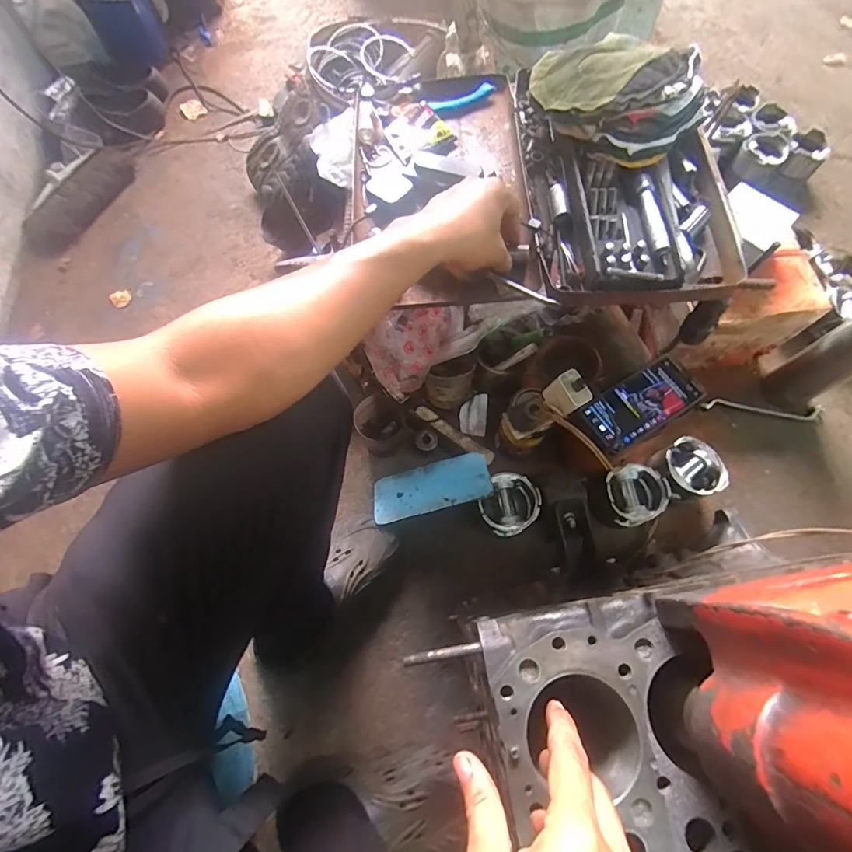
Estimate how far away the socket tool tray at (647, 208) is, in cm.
50.5
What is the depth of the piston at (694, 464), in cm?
73.1
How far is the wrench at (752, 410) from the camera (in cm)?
80.3
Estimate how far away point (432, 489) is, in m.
0.706
